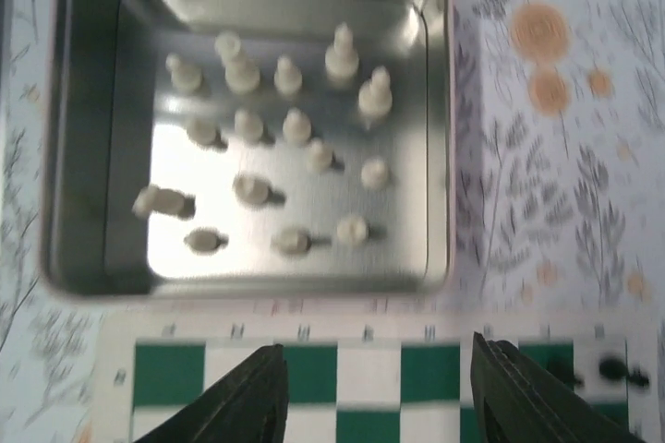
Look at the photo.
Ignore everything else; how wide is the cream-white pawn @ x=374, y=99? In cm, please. 1.8 centimeters
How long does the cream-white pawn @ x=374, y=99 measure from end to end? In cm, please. 2.7 centimeters
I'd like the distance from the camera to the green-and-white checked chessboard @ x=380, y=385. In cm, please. 23.2 centimeters
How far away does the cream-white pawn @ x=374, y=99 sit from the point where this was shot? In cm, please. 22.9 centimeters
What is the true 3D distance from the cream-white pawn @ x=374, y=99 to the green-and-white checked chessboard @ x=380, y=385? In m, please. 0.167 meters
